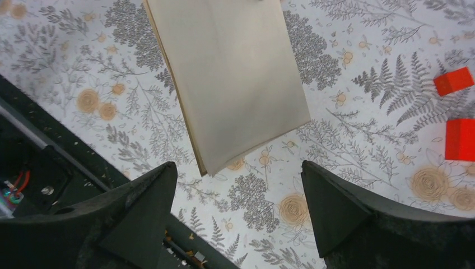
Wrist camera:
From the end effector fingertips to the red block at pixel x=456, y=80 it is 306mm.
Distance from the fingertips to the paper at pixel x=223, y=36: 77mm.
